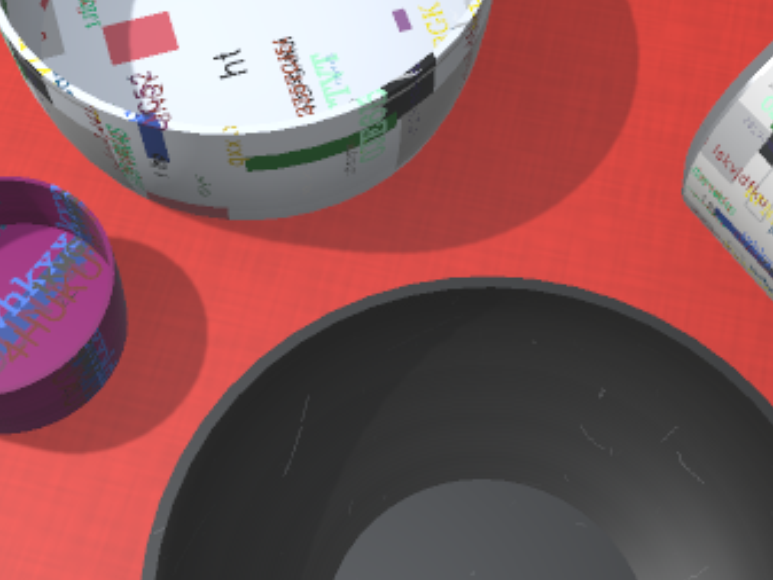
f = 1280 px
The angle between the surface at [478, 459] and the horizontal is 28 degrees.
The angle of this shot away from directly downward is 28 degrees.
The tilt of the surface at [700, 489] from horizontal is 41 degrees.
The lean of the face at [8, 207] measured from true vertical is 3 degrees.
